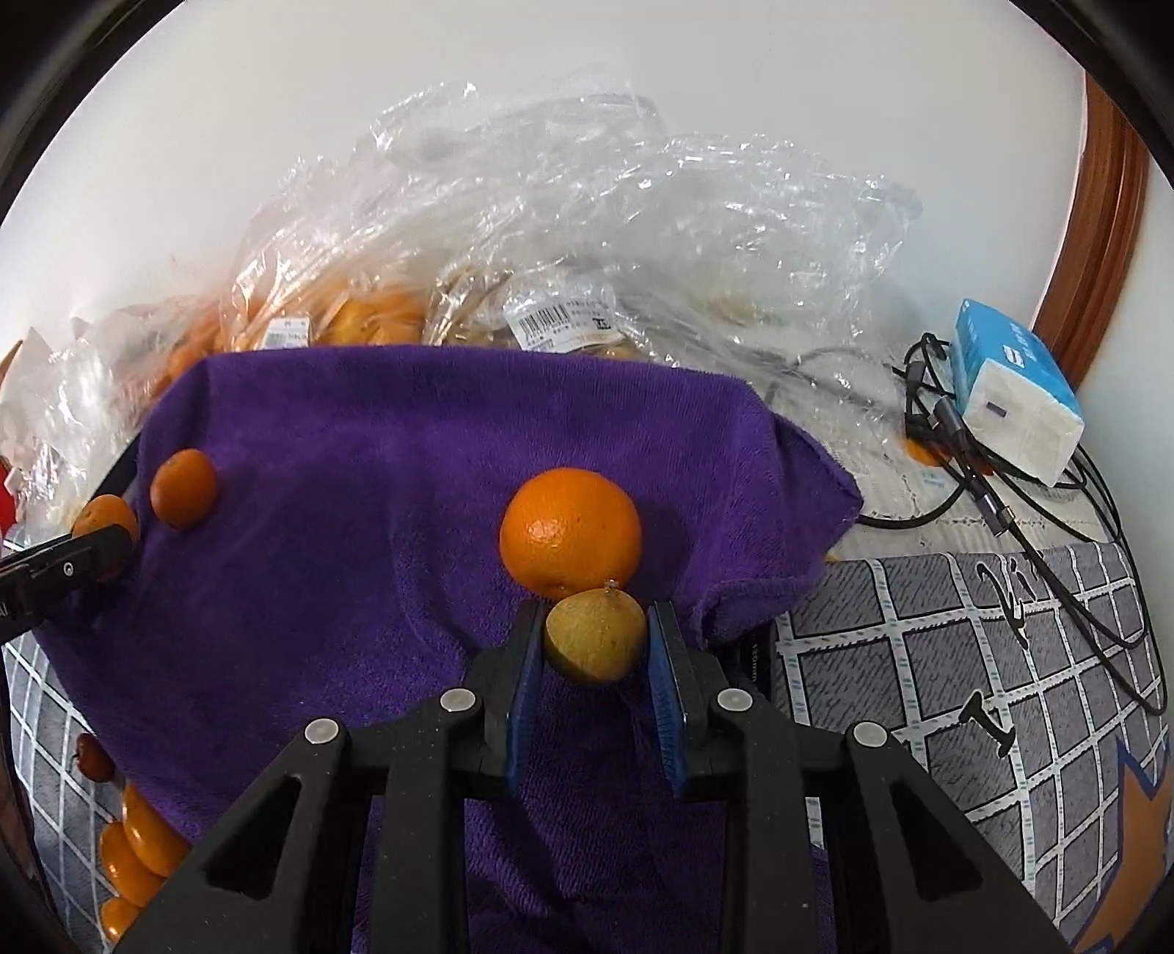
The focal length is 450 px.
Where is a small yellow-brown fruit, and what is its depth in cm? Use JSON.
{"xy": [594, 635], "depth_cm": 10.7}
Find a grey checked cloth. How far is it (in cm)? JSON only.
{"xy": [954, 660], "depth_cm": 12.0}
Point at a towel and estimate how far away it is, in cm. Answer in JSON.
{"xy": [353, 478], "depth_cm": 17.5}
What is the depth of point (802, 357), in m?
0.226
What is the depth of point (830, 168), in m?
0.159
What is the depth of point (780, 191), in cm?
17.9
